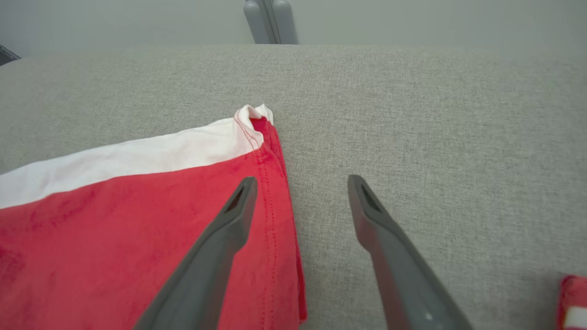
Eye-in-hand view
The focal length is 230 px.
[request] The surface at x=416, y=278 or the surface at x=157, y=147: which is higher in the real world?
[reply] The one that's higher is the surface at x=416, y=278.
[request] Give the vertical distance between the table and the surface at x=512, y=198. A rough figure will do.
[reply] The surface at x=512, y=198 is 0 cm above the table.
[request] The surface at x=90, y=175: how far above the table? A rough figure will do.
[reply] The surface at x=90, y=175 is 2 cm above the table.
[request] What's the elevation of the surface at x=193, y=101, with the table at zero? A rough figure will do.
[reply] Relative to the table, the height of the surface at x=193, y=101 is 0 cm.
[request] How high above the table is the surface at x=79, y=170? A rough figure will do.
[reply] The surface at x=79, y=170 is 2 cm above the table.
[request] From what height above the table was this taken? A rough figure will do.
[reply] The camera is 15 cm above the table.
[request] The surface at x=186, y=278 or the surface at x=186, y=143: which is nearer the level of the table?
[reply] Of the surface at x=186, y=278 and the surface at x=186, y=143, the surface at x=186, y=143 is lower.
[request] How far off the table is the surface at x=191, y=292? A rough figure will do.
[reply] Measured up from the table, the surface at x=191, y=292 is at 9 cm.
